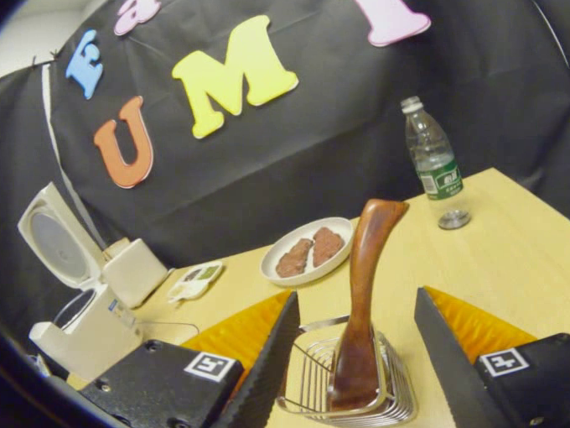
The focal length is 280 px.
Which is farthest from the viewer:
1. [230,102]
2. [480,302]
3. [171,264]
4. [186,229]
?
[171,264]

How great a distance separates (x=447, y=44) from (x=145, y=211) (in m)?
1.104

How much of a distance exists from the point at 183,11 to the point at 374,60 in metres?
0.673

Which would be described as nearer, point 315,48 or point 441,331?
point 441,331

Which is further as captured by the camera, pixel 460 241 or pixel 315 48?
pixel 315 48

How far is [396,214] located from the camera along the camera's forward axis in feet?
0.560

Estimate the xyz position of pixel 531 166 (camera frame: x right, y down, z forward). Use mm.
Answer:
(662, -133, 498)

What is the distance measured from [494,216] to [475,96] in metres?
0.398

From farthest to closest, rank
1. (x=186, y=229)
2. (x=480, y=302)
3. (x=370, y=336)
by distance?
(x=186, y=229), (x=480, y=302), (x=370, y=336)

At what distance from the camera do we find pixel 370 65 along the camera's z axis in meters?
0.525

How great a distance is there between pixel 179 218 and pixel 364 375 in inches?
32.98

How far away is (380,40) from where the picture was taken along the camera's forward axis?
48.8 cm

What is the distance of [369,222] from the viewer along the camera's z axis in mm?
170

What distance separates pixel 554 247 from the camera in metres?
0.195

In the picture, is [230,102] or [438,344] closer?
[438,344]

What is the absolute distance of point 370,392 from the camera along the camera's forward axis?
4.96 inches

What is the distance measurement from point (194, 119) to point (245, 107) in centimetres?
17.8

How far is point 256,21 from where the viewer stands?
57.6 centimetres

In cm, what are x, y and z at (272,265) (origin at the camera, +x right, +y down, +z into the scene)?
(-2.9, 11.5, 52.7)

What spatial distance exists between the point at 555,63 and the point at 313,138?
0.736m

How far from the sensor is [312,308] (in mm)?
365

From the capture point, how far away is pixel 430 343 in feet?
0.352

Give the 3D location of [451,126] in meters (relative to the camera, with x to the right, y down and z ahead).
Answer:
(0.399, -0.241, 0.534)
